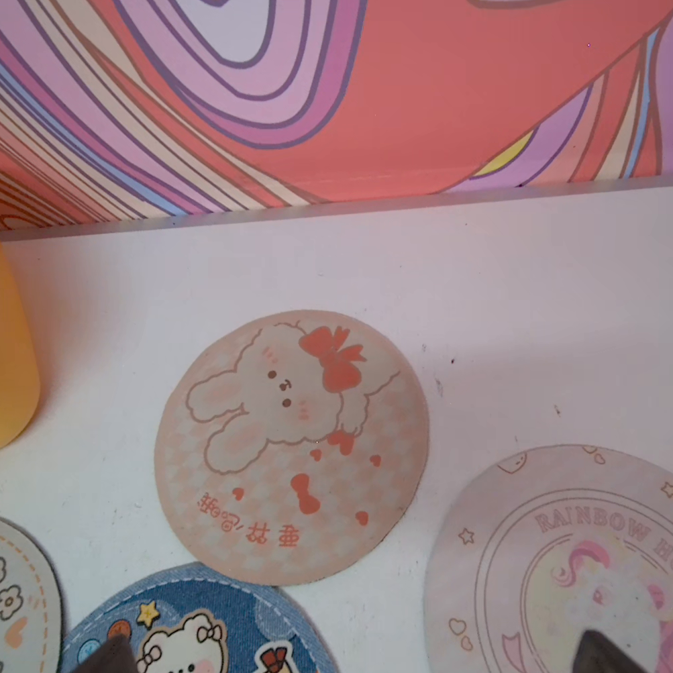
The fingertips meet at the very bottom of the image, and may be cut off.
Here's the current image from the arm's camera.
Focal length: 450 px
Sideways, where's the orange coaster at pixel column 292, row 439 compared to the fingertips in centimeters? Roughly is fine.
5 to the left

What forward distance along the gripper's axis separates the fingertips from the red bow at pixel column 341, row 378 in centimeters? Roughly is fine.
22

depth from camera for the orange coaster at pixel column 292, row 439
(in centimeters) Roughly is fine.
29

left shift needed to align gripper with the red bow at pixel column 341, row 378? True or false?
true

